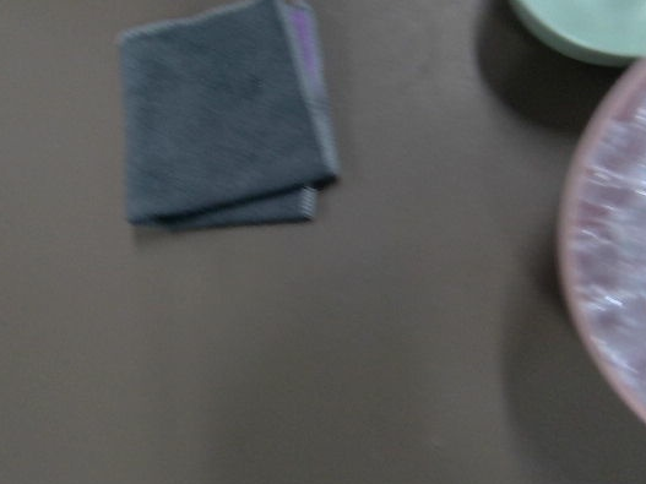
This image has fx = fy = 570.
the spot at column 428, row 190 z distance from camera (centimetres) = 32
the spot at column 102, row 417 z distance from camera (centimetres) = 34
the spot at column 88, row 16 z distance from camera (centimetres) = 37
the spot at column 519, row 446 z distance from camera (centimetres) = 30
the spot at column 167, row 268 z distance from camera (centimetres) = 35
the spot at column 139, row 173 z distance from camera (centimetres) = 35
